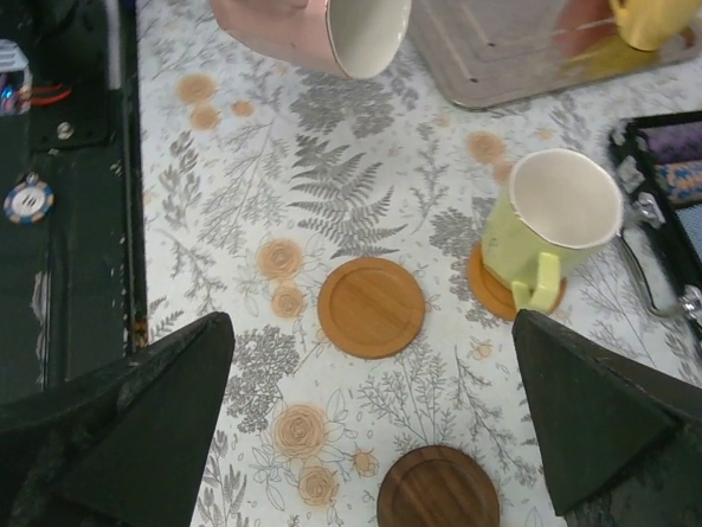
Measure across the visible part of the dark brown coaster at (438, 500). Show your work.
Actual size: about 8.7 cm
Edge pixels: (379, 492), (495, 492)
Apparent size = 495 - 379 = 116 px
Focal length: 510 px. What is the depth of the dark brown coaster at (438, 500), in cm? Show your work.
Depth = focal length * actual size / apparent size = 510 * 8.7 / 116 = 38.2 cm
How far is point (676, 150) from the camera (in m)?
0.490
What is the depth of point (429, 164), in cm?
50.9
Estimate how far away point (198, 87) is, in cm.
52.7
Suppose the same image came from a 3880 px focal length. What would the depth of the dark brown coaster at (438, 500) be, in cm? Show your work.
Depth = focal length * actual size / apparent size = 3880 * 8.7 / 116 = 291.0 cm
